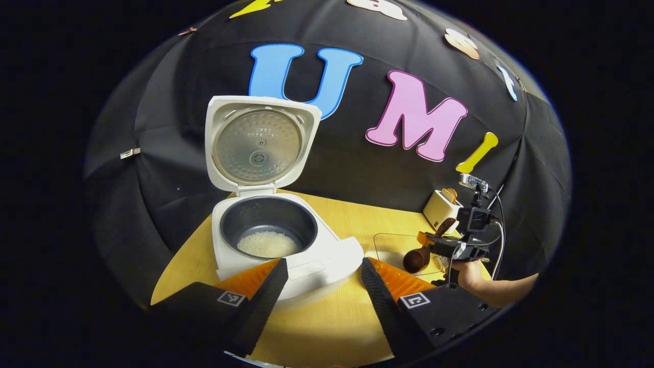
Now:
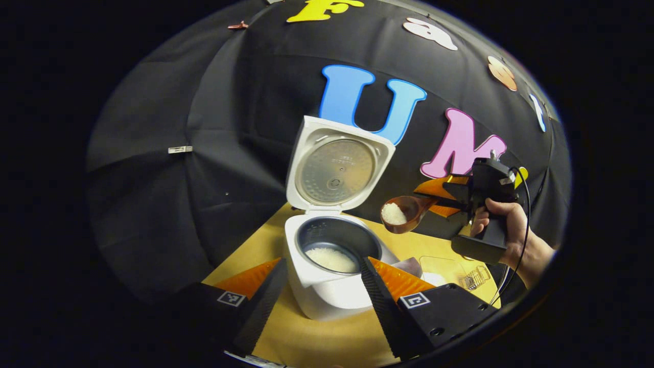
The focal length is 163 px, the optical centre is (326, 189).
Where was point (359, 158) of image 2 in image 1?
[279, 129]
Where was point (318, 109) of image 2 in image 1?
[247, 90]
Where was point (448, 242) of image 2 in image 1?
[416, 215]
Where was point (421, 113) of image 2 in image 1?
[359, 78]
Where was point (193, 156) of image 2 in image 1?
[142, 157]
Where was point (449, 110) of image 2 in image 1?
[392, 72]
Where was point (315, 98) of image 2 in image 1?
[244, 80]
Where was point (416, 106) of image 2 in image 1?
[352, 71]
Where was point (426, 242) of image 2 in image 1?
[389, 216]
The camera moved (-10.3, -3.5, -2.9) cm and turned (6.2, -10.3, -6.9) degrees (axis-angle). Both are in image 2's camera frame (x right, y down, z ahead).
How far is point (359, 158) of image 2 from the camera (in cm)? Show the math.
In image 1: (279, 129)
Lens distortion: too large to triangulate
Estimated depth ≈ 37.5 cm
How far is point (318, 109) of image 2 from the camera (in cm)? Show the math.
In image 1: (247, 90)
Lens distortion: too large to triangulate
Estimated depth ≈ 47.4 cm
